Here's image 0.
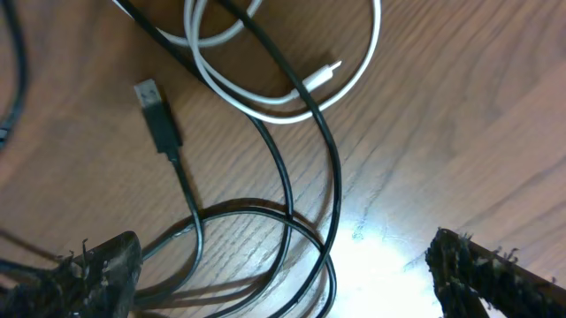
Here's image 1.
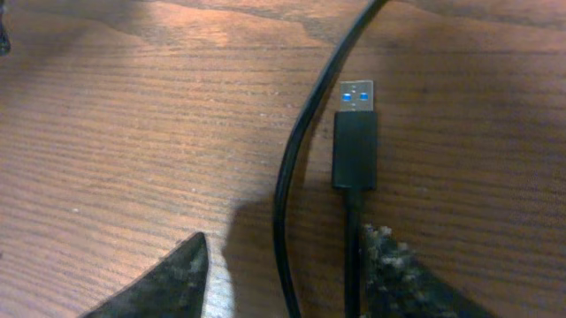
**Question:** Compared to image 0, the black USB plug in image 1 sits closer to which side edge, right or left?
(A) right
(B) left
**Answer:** A

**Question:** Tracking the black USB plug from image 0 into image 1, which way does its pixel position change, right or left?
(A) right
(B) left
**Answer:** A

